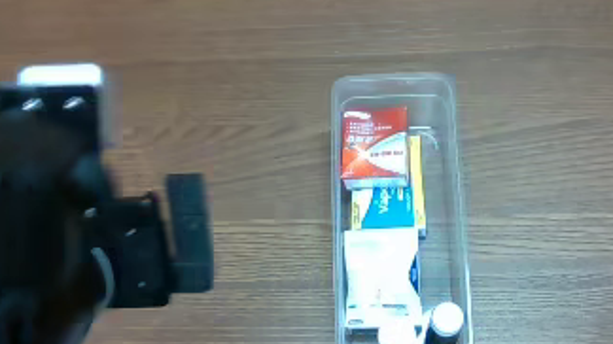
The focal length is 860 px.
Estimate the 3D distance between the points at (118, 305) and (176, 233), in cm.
5.1
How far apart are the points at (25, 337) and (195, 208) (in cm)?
14.1
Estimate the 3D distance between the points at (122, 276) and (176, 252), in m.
0.03
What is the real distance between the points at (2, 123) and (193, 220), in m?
0.13
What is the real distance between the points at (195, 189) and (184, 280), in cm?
5.5
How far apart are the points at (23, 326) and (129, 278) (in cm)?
11.4
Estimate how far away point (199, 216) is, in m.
0.48
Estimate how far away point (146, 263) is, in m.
0.47
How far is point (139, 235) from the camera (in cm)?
45.8
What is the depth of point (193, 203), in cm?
47.9
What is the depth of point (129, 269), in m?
0.47
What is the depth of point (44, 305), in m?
0.38
